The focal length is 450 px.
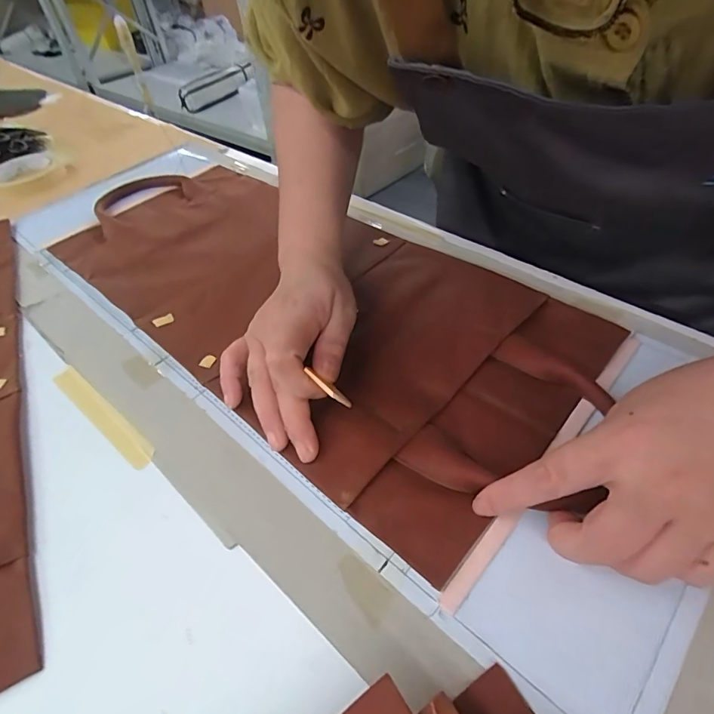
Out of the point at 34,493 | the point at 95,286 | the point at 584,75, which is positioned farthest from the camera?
the point at 95,286

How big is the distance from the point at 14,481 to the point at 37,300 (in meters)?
0.217

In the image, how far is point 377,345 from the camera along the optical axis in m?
0.331

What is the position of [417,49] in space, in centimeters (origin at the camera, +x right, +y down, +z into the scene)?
(3.0, -15.3, 22.7)

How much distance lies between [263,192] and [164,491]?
0.371 m

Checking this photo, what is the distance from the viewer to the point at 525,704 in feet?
0.640

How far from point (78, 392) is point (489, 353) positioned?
1.018 feet

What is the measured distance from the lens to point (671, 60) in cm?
19.6

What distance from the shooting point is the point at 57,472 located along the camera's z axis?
300 mm

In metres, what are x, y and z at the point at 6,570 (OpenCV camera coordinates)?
(-0.196, 0.119, 0.254)

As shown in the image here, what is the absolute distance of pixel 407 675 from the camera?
0.208 m

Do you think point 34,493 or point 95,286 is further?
point 95,286

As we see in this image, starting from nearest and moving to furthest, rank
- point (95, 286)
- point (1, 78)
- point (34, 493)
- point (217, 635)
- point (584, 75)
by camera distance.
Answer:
point (584, 75) → point (217, 635) → point (34, 493) → point (95, 286) → point (1, 78)

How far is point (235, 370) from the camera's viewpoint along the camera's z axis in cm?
31.4

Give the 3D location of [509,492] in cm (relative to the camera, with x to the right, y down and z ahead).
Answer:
(7.9, 7.0, 23.6)

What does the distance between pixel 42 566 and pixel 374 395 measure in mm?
216

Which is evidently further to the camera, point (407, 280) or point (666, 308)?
point (666, 308)

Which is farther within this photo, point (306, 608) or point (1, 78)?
point (1, 78)

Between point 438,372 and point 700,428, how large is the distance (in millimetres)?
151

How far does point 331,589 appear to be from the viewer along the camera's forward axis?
0.236m

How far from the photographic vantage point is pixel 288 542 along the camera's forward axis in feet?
0.838

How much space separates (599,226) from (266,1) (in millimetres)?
291

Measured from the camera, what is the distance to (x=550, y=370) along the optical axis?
31.0 centimetres
